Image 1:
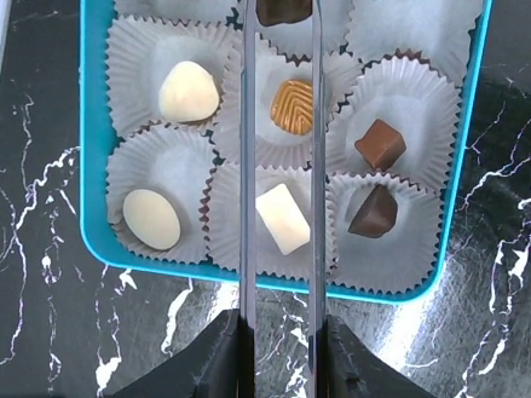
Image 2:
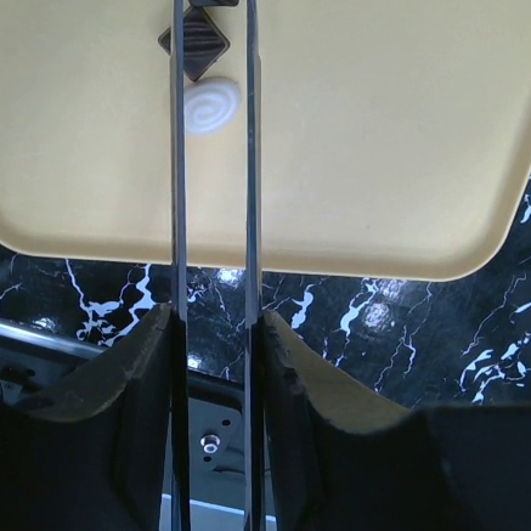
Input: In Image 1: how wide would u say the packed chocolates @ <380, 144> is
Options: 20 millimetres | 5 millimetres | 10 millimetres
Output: 20 millimetres
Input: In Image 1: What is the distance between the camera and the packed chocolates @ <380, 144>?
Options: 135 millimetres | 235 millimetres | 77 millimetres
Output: 235 millimetres
